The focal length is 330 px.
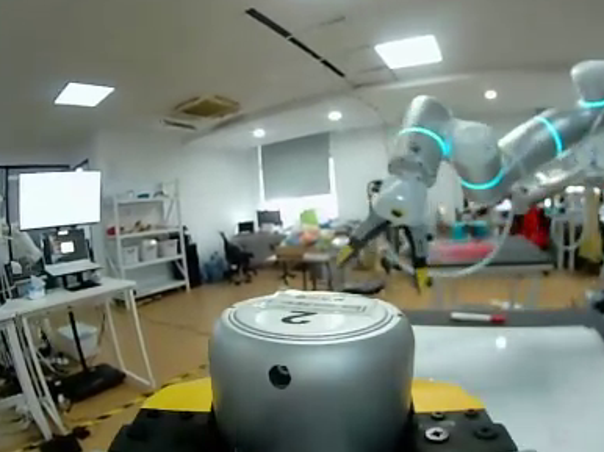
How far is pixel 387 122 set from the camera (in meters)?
5.171

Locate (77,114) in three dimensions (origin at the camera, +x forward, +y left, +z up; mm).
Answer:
(3461, 2967, 1481)

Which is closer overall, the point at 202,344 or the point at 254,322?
the point at 254,322

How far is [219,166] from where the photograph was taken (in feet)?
19.607

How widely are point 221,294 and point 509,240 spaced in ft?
12.352

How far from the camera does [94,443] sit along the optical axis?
1.198 m

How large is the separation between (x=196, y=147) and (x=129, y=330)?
355.5 centimetres

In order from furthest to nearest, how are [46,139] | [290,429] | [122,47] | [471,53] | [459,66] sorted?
[46,139] > [459,66] > [471,53] > [122,47] > [290,429]

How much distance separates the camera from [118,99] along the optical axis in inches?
133.35

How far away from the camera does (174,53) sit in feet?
8.739

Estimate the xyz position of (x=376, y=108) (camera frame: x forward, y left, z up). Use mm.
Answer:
(4545, -1066, 1722)

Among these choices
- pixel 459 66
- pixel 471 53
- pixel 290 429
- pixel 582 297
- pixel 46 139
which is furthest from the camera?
pixel 46 139

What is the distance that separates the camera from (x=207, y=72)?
3.210 metres

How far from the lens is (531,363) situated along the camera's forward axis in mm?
446

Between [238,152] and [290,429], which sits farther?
[238,152]

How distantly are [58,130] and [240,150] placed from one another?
11.454 ft

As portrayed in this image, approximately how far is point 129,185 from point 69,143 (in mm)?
1472

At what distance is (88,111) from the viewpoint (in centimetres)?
348.9

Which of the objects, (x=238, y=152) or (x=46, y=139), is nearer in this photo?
(x=46, y=139)

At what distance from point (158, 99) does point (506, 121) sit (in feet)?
16.790

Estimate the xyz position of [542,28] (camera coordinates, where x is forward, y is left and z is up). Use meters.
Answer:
(2.072, -2.199, 1.890)

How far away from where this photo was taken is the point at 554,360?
1.411 ft

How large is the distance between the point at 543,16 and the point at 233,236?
18.469 feet
